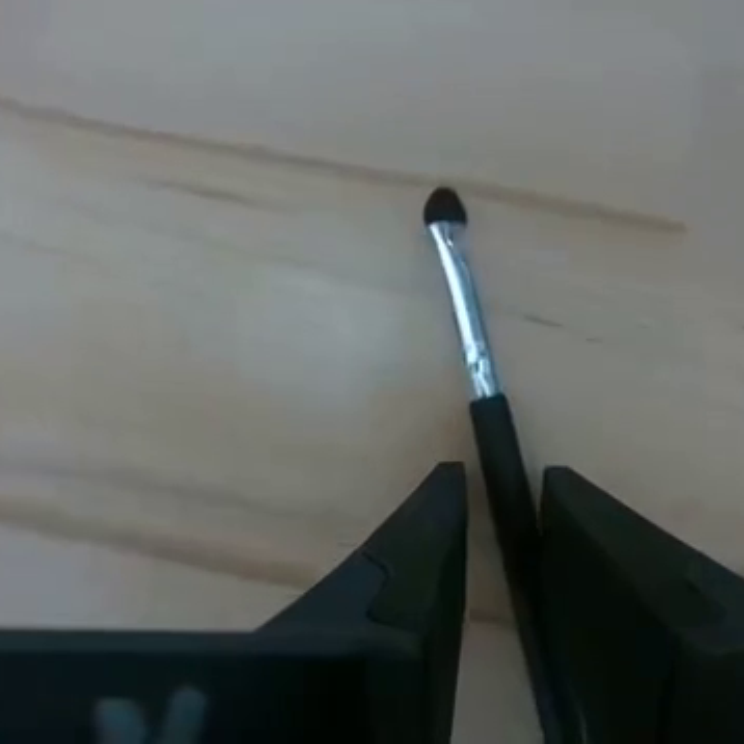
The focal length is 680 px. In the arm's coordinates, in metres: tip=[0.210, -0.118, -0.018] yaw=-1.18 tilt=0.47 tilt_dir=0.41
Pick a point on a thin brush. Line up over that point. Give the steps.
Thin brush: at (468, 337)
Where the gripper would land: (503, 487)
Gap right in the image ~ -0.007 m
Gap up in the image ~ 0.023 m
Image right, in the arm's axes = (cos(yaw), sin(yaw)) = (cos(-1.18), sin(-1.18)) = (0.381, -0.925)
Image up, in the arm's axes = (-sin(yaw), cos(yaw)) = (0.925, 0.381)
Move = gap right * image right + gap up * image up = -0.007 * (0.381, -0.925) + 0.023 * (0.925, 0.381) = (0.019, 0.015) m
Goal = tip + move = (0.210, -0.118) + (0.019, 0.015) = (0.229, -0.103) m
Length of the move = sqrt(0.019**2 + 0.015**2) = 0.024 m
Lined up before the move (within 0.02 m)? 0.024 >= 0.02, so no
